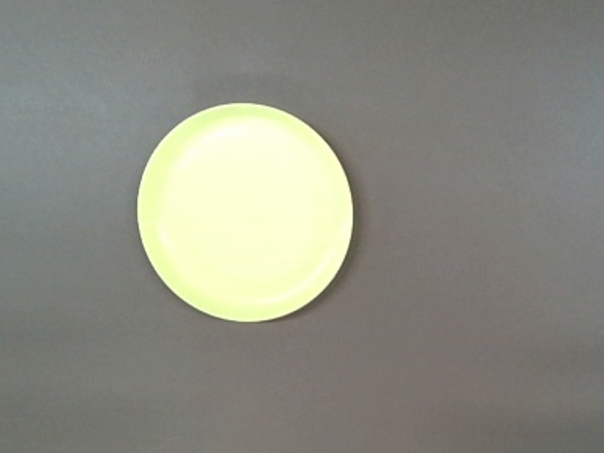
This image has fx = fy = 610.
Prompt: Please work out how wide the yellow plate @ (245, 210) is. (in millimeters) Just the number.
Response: 185

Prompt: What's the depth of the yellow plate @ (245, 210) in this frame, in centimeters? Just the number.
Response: 52.8

